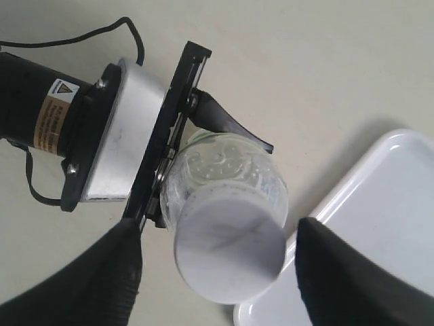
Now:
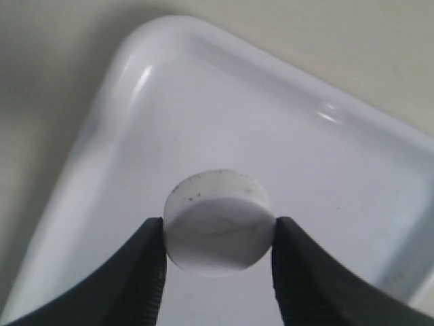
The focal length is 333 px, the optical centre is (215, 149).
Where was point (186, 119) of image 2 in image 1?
[404, 176]
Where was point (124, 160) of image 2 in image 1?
[365, 187]
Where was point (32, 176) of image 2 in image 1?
[313, 183]
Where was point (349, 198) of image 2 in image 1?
out of view
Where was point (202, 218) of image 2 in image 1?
moved
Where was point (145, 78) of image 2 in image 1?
[389, 151]
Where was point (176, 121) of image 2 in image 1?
[399, 175]
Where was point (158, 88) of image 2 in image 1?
[394, 157]
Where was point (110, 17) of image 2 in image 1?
[378, 120]
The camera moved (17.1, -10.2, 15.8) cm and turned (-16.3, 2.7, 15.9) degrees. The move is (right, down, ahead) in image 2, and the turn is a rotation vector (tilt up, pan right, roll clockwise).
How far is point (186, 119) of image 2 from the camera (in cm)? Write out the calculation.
Same point in image 1: (404, 176)
Lens distortion: small
Without the rotation = (404, 176) rotated by (16.3, -2.7, -15.9) degrees = (378, 30)
Disparity in x = 378 - 186 = 192 px
Pixels from centre = 378 - 215 = 163 px
Depth = (focal length * move right - pixels from centre * move ahead) / disparity = (333 * 17.1 - 163 * 15.8) / 192 = (5694.3 - 2575.4) / 192 = 3118.9 / 192 = 16.2 cm
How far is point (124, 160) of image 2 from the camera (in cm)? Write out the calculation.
Same point in image 1: (365, 187)
Lens distortion: small
Without the rotation = (365, 187) rotated by (16.3, -2.7, -15.9) degrees = (342, 52)
Disparity in x = 342 - 124 = 218 px
Pixels from centre = 342 - 215 = 127 px
Depth = (focal length * move right - pixels from centre * move ahead) / disparity = (333 * 17.1 - 127 * 15.8) / 218 = (5694.3 - 2006.6) / 218 = 3687.7 / 218 = 16.9 cm
